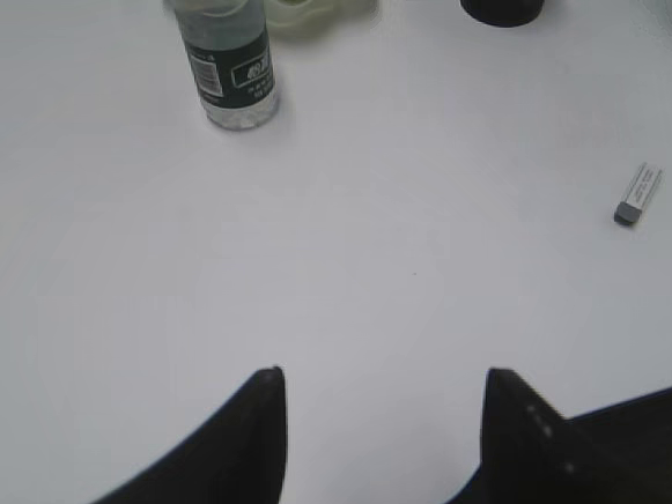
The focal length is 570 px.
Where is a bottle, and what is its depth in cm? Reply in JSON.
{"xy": [224, 31], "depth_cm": 36.6}
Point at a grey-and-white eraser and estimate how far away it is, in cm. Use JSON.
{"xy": [643, 185], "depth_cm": 41.1}
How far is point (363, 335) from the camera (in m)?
0.355
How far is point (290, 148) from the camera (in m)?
0.433
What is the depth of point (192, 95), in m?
0.459
